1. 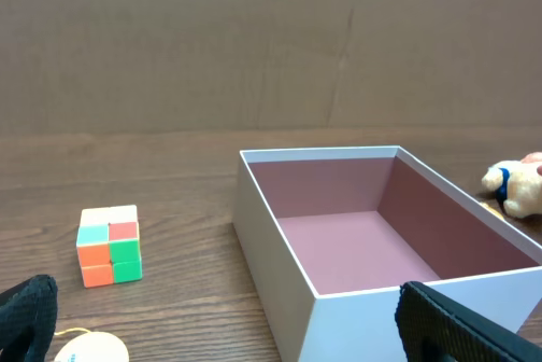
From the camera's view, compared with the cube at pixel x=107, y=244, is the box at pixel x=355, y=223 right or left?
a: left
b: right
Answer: b
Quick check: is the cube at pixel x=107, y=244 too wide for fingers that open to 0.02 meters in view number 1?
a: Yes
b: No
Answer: a
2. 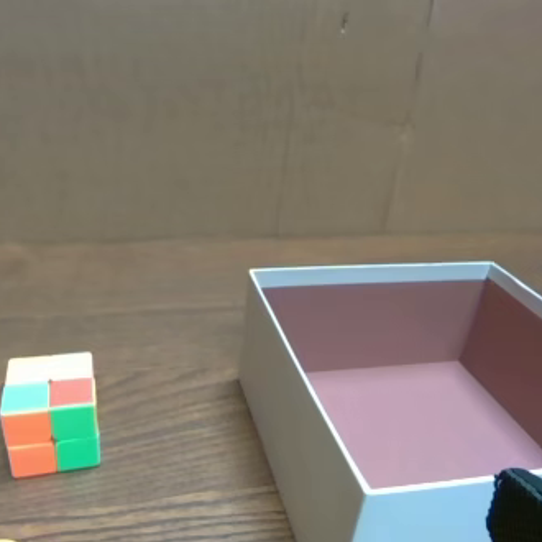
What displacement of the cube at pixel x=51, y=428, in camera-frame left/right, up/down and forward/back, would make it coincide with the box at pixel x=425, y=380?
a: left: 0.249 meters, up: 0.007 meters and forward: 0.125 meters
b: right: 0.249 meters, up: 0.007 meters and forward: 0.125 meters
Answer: b
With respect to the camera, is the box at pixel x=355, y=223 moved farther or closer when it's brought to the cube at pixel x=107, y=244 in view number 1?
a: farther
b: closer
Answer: b
